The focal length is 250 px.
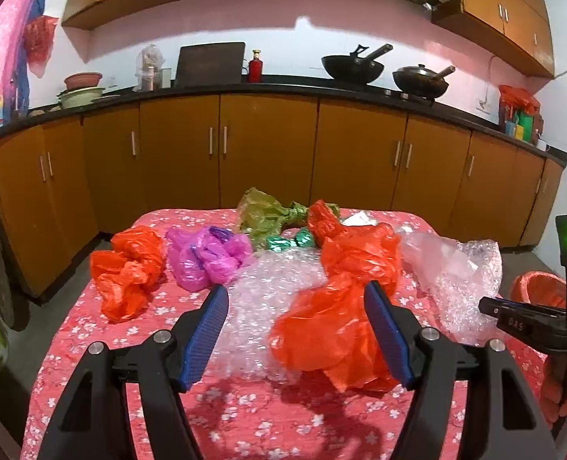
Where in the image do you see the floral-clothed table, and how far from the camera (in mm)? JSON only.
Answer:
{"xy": [258, 423], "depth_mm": 136}

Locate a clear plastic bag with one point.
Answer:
(426, 249)

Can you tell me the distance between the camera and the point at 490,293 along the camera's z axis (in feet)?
0.672

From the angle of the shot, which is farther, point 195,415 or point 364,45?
point 364,45

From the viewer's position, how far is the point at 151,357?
6.4 centimetres

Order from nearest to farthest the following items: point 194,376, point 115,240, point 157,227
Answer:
point 194,376, point 115,240, point 157,227

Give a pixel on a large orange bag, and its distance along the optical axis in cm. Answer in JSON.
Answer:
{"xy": [338, 323], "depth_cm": 12.1}

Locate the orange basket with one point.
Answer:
(538, 289)

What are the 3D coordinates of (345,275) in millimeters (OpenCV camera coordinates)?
(38, 28, 149)

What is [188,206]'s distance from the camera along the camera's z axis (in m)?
1.047

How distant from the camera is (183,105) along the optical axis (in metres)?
0.840

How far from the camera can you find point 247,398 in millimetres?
154

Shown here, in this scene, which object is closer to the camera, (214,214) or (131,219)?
(214,214)

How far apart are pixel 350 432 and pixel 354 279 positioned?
0.384 ft

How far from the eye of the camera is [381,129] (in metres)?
0.882

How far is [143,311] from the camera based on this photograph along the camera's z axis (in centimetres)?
21.9

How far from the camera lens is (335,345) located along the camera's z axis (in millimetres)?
114

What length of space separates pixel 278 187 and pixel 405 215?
0.627 m

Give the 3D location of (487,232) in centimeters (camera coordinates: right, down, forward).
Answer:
(122.8, 2.7, 111.3)

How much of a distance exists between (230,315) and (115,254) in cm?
16.0

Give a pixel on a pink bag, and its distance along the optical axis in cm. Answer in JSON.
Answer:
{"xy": [206, 257], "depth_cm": 24.5}

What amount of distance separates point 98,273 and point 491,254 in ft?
1.557
